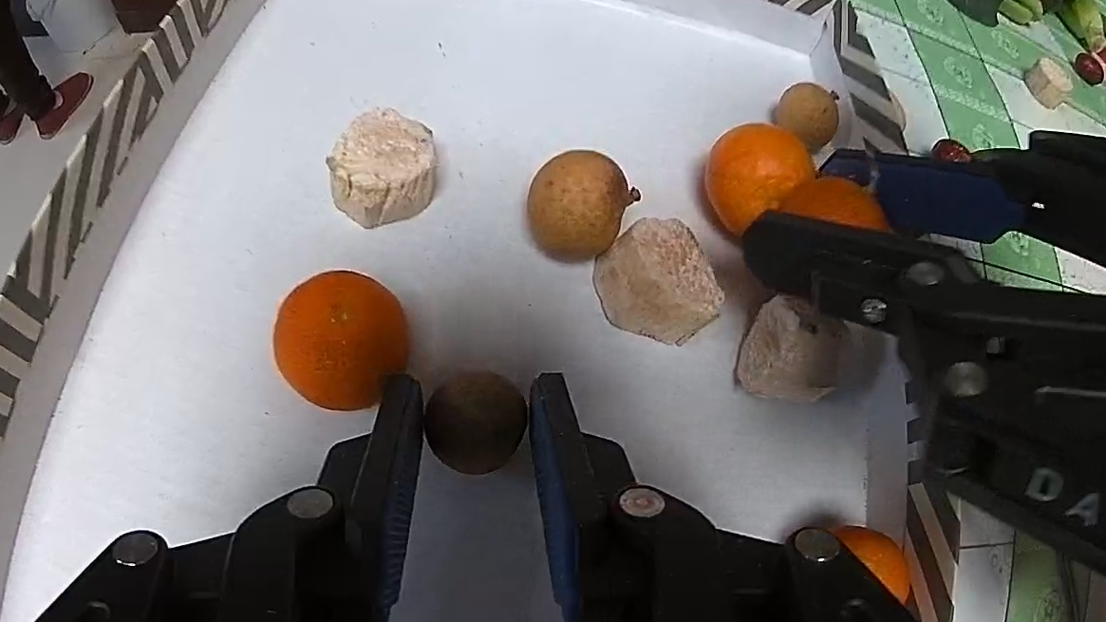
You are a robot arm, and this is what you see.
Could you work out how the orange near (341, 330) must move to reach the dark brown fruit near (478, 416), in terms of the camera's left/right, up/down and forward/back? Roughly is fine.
Right 28 millimetres, down 17 millimetres and back 3 millimetres.
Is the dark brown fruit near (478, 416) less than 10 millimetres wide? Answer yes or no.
No.
